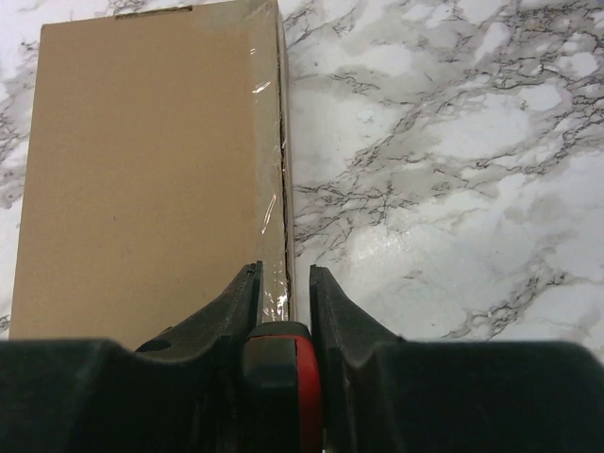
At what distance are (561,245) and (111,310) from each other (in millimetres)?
316

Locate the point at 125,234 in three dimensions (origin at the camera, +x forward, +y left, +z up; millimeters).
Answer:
(238, 116, -3)

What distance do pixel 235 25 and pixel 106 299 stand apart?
20.2 centimetres

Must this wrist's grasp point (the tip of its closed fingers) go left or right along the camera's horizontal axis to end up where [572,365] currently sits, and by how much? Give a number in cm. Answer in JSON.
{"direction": "right", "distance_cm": 2.9}

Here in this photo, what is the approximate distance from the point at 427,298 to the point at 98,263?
229 millimetres

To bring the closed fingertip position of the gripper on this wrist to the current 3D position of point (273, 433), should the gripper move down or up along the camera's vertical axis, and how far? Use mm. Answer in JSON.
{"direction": "down", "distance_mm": 24}

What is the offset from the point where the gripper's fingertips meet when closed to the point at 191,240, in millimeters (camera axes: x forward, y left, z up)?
(84, 66, 13)

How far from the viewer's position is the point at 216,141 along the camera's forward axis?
0.790 feet

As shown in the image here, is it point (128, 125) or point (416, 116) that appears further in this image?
point (416, 116)

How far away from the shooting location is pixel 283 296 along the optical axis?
0.223 m

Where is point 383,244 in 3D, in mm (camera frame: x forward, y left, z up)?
(286, -61, -12)

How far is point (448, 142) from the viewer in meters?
0.295

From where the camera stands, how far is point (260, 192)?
9.13 inches

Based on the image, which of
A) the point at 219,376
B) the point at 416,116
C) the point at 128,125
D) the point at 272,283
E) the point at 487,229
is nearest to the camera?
the point at 219,376

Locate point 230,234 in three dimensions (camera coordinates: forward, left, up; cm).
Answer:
(23.1, 4.6, -0.3)

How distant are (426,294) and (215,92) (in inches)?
8.19

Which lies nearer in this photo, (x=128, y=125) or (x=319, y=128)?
(x=128, y=125)

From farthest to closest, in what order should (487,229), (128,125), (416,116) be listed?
(416,116) > (487,229) > (128,125)

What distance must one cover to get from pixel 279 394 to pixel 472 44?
13.10 inches

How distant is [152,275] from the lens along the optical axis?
0.231 metres

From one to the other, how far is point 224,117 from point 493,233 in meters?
0.213

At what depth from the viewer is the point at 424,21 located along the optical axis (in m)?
0.317

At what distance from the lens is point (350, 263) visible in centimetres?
28.6

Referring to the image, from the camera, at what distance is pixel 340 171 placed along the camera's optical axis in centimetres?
30.0

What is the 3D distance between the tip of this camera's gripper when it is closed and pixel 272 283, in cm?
7.7

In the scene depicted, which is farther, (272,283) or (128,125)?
(128,125)

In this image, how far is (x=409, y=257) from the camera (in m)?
0.282
